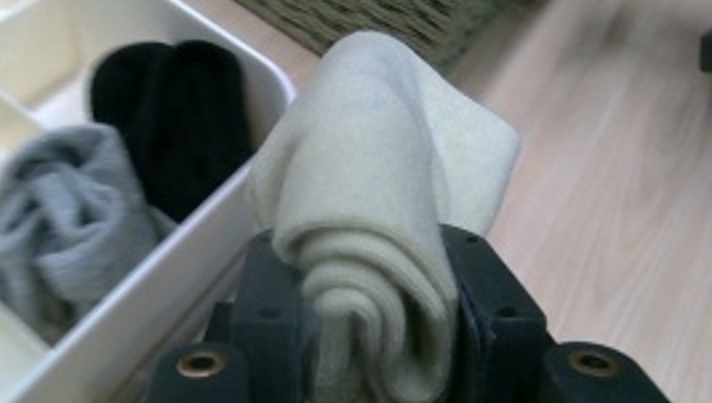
<question>i need the depth for the point at (116, 177)
I need it in m.</question>
<answer>0.174 m.</answer>
<question>Give the depth of the point at (638, 321) relative to the camera. I need it in m.</question>
<answer>0.286 m.</answer>
<question>Tell me how far into the scene the point at (646, 6) sits, measured from the camera. I need it in m.</question>
<answer>0.434 m.</answer>
